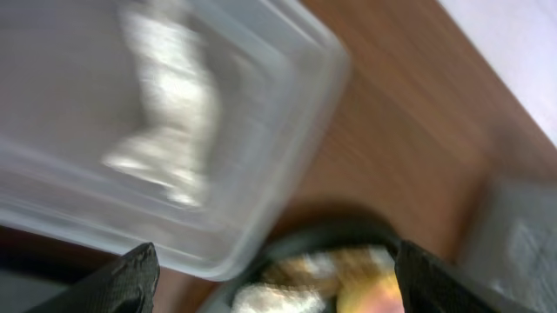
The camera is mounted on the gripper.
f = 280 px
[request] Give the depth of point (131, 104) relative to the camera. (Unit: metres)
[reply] Depth: 0.242 metres.
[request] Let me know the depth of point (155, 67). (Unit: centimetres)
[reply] 24.5 centimetres.
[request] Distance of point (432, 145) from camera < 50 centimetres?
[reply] yes
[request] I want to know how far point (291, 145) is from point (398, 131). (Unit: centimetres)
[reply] Somewhere around 15.3 centimetres.
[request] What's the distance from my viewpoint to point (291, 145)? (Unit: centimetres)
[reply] 30.7 centimetres or so.
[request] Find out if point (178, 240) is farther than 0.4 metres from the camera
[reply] no
